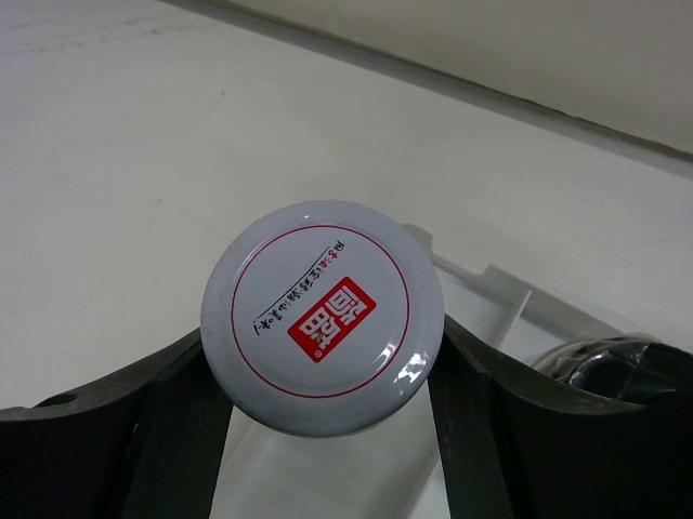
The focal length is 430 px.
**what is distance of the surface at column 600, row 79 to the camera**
25.7 centimeters.

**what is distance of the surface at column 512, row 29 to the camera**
25.6 centimeters.

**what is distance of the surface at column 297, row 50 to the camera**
33.0 centimeters.

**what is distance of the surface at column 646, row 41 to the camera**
22.7 centimeters.

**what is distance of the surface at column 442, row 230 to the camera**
26.3 centimeters.

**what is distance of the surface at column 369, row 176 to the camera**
28.2 centimeters.

